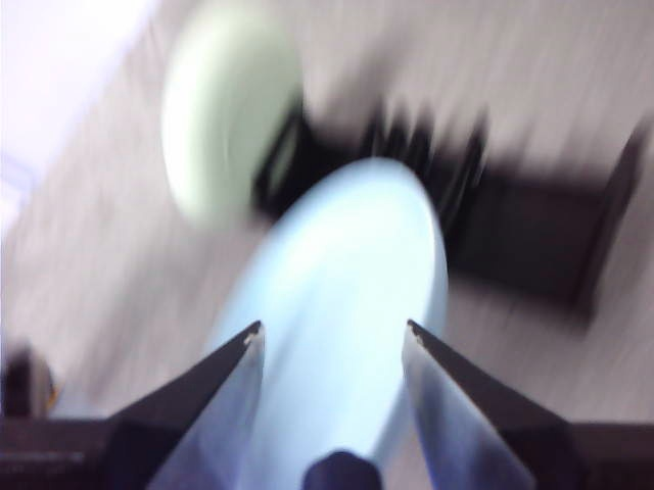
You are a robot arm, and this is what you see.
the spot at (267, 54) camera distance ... 404 millimeters
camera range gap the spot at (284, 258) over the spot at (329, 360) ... 67 millimeters
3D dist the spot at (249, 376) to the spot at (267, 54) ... 356 millimeters
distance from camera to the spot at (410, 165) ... 414 millimeters
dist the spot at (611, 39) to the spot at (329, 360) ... 428 millimeters
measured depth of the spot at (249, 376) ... 111 millimeters
